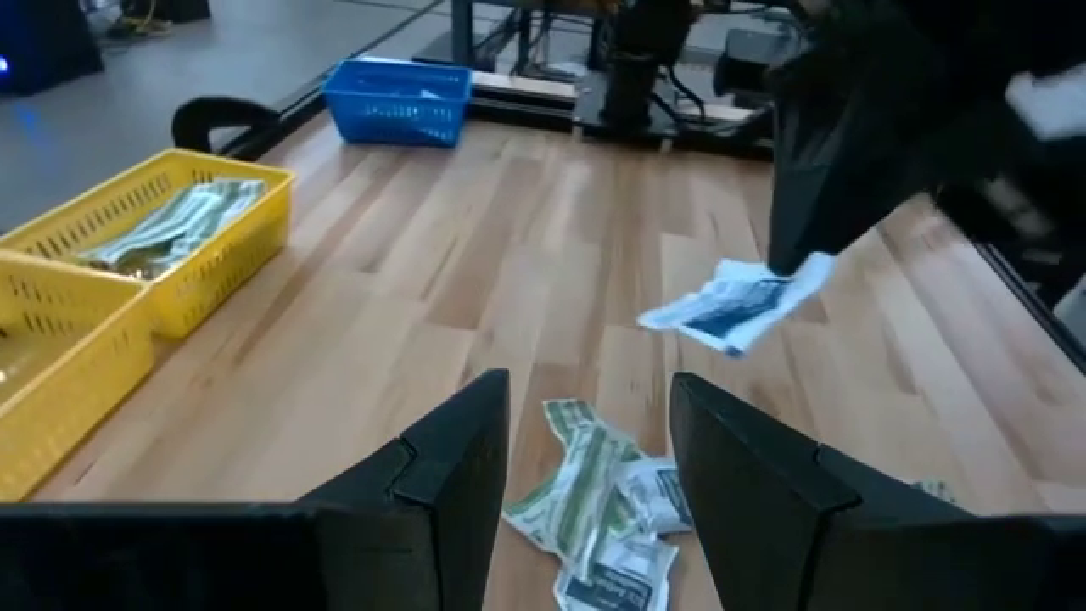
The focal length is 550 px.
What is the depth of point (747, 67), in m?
2.05
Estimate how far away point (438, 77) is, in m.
0.65
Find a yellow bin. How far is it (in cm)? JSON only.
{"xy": [104, 213], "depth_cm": 38.3}
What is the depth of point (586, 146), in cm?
66.8
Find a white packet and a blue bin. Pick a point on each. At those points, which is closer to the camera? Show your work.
White packet: at (647, 477), depth ≈ 30.3 cm
Blue bin: at (397, 102), depth ≈ 57.8 cm
Comparison: 30.3 < 57.8
Closer to the camera: white packet
